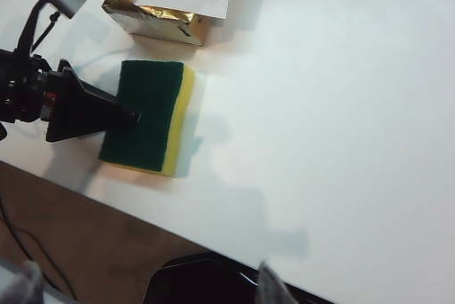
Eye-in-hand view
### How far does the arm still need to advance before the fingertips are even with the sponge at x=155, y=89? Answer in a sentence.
The forward distance from the fingertips along the approach axis to the sponge at x=155, y=89 is 27.4 cm.

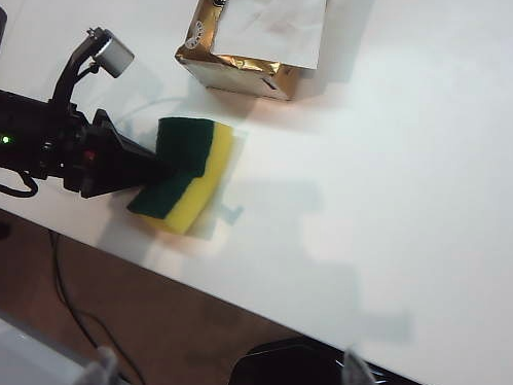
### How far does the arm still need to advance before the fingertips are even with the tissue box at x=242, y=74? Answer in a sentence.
The forward distance from the fingertips along the approach axis to the tissue box at x=242, y=74 is 30.6 cm.

